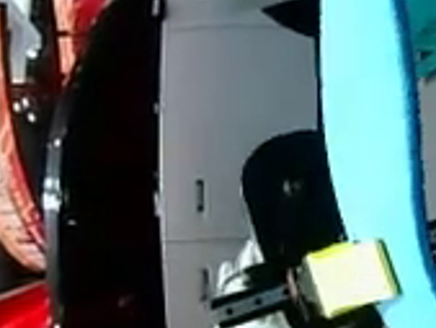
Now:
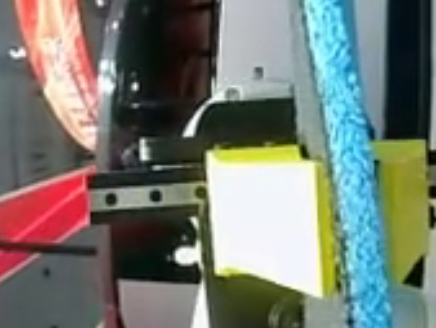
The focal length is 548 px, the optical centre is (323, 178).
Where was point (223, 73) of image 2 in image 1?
[165, 187]
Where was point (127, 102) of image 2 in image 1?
[69, 219]
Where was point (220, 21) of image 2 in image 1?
[160, 136]
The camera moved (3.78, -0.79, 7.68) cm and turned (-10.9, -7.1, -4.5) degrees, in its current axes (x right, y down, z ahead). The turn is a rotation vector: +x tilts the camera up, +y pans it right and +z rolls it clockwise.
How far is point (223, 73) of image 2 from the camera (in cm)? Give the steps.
In image 1: (165, 187)
Lens distortion: too large to triangulate
Estimated depth ≈ 247.8 cm
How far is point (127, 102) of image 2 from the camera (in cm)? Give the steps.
In image 1: (69, 219)
Lens distortion: too large to triangulate
Estimated depth ≈ 253.6 cm
